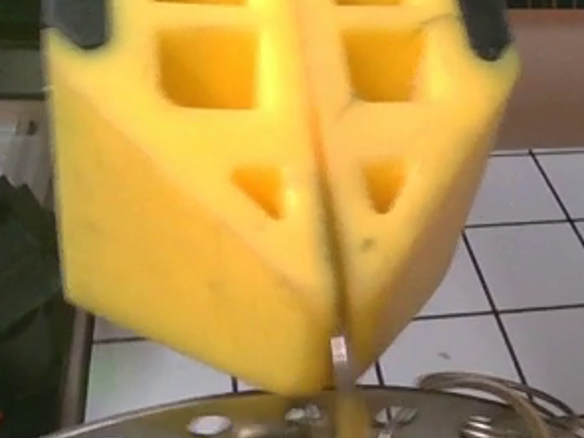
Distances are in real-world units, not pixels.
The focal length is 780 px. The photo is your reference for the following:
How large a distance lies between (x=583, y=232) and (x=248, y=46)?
2.088ft

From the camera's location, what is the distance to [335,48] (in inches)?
3.25

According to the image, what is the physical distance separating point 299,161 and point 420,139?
1.3 cm

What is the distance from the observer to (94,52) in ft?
0.250

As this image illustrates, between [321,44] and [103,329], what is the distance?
0.512m

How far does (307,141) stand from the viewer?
0.251ft

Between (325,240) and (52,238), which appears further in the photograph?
(52,238)

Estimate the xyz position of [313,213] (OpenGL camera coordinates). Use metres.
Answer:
(0.002, 0.001, -0.073)

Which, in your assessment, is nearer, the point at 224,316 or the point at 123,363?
the point at 224,316

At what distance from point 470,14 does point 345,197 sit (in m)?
0.030

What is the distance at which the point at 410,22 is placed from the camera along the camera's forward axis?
8.7 centimetres

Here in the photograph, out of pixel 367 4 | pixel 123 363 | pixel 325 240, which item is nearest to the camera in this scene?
pixel 325 240

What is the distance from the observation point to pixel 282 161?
75 millimetres

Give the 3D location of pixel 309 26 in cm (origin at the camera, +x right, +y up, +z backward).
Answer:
(0.2, 2.0, -8.4)

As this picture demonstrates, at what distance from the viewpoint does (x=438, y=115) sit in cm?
8.1

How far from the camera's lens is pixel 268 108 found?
0.255ft

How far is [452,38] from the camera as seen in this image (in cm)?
8.7

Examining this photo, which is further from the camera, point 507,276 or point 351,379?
point 507,276

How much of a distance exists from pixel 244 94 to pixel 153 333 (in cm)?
2.8

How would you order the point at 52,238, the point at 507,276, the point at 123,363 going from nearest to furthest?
the point at 52,238, the point at 123,363, the point at 507,276

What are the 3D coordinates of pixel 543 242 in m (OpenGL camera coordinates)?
(0.213, -0.020, -0.652)

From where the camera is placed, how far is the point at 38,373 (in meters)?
0.490

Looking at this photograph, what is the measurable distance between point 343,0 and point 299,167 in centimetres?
2.7
